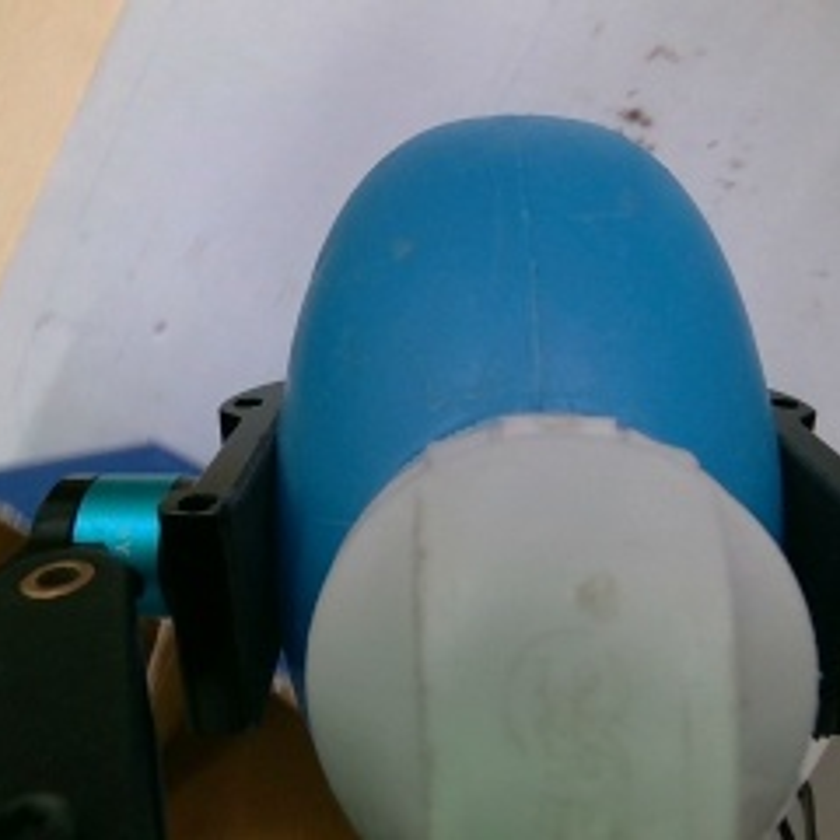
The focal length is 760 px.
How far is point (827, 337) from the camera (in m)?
0.377
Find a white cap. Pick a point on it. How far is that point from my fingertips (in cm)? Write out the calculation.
Where the fingertips would meet: pixel (506, 470), depth ≈ 11.4 cm
White cap: pixel (561, 656), depth ≈ 5.3 cm
Ahead = object depth - fingertip depth = 5.3 - 11.4 = -6.1 cm
Right of the fingertips ≈ -0.1 cm
Down from the fingertips ≈ 0.9 cm
Straight-line distance = √(ahead² + right² + down²) = √((-6.1)² + (-0.1)² + 0.9²) = 6.2 cm
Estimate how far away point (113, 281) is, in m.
0.410
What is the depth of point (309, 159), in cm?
39.4
